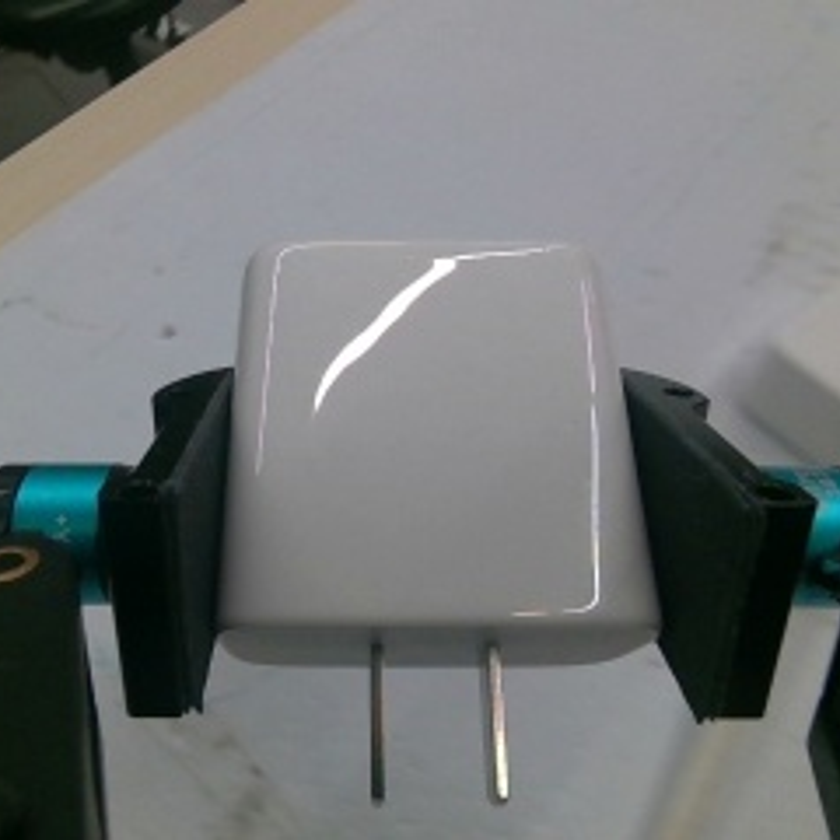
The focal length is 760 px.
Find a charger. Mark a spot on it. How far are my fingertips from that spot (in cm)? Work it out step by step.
Where the fingertips would meet: pixel (418, 470), depth ≈ 11.4 cm
Charger: pixel (439, 533), depth ≈ 8.7 cm
Forward = object depth - fingertip depth = 8.7 - 11.4 = -2.7 cm
Right of the fingertips ≈ 0.0 cm
Down from the fingertips ≈ 0.5 cm
Straight-line distance = sqrt(forward^2 + right^2 + down^2) = sqrt((-2.7)^2 + 0.0^2 + 0.5^2) = 2.7 cm
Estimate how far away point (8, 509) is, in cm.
8.2
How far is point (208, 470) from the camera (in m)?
0.087
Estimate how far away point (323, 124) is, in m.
0.335
